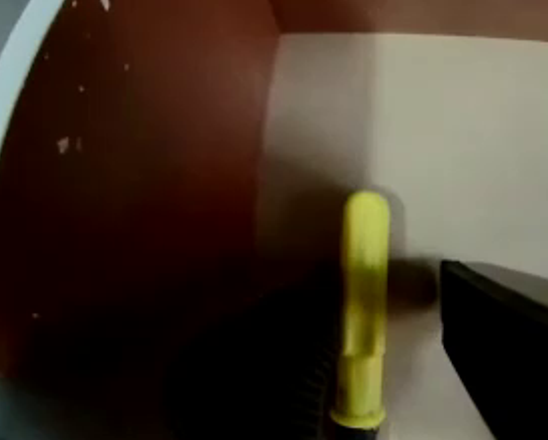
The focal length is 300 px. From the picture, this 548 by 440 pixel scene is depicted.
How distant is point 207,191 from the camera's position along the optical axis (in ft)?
0.34

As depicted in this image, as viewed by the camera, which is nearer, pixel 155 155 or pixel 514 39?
pixel 155 155

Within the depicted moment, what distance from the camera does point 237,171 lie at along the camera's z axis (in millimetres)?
122

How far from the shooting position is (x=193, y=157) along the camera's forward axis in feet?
0.31

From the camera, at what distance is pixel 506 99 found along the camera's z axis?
10.3cm

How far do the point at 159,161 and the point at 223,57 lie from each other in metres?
0.04

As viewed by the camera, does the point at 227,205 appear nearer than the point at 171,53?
No

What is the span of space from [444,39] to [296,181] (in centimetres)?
10.1

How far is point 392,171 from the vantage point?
12.2 cm

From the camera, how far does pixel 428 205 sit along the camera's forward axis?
0.383 feet

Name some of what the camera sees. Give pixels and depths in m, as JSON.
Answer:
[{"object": "screwdriver", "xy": [364, 298], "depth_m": 0.114}, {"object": "open wooden drawer", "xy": [121, 189], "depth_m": 0.069}]

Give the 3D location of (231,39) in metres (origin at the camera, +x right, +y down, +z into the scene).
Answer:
(-0.019, -0.062, 0.098)

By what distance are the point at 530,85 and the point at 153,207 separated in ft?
0.53

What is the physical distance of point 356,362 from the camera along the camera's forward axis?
121 mm

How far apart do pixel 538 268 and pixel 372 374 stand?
0.08 m

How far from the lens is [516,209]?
0.340ft

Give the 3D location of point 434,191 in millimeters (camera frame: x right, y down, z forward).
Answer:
(66, -9, 116)
